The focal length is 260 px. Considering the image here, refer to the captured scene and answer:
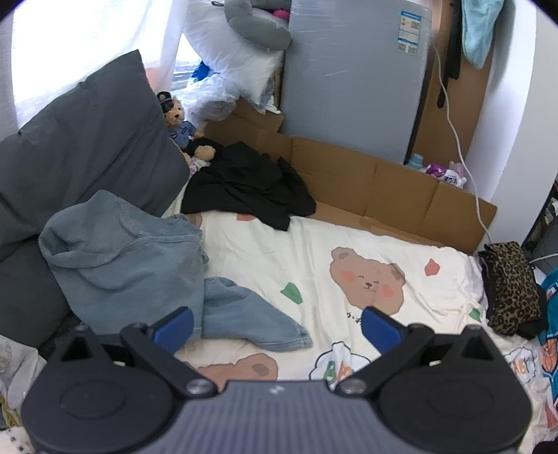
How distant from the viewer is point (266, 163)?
830 mm

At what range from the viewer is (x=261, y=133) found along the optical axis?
839mm

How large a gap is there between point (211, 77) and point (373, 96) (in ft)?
1.707

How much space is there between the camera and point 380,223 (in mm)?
856

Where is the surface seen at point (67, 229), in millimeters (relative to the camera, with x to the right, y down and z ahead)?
(-389, -2, 354)

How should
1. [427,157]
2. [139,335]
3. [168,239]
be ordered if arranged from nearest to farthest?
[139,335] → [168,239] → [427,157]

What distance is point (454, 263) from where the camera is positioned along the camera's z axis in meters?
0.675

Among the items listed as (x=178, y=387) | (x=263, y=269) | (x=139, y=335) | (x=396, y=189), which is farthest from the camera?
(x=396, y=189)

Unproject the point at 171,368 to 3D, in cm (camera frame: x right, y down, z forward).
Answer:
(-3.2, 4.1, 6.3)

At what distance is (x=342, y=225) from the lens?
82.9 cm

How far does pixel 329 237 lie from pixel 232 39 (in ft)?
2.263

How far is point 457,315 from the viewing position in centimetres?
53.1

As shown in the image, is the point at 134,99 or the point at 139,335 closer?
the point at 139,335

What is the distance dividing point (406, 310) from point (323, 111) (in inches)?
25.49

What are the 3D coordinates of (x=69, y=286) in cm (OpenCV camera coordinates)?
(-40.1, 10.5, 35.9)

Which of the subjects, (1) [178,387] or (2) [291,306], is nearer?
(1) [178,387]

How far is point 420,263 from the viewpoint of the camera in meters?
0.682

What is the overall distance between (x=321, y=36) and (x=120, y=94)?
0.603 metres

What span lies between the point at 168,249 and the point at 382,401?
49.2 cm

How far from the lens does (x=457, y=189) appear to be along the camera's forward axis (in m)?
0.672

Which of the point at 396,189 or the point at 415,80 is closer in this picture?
the point at 415,80

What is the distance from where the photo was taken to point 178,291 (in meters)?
0.437

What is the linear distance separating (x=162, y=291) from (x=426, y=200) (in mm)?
794
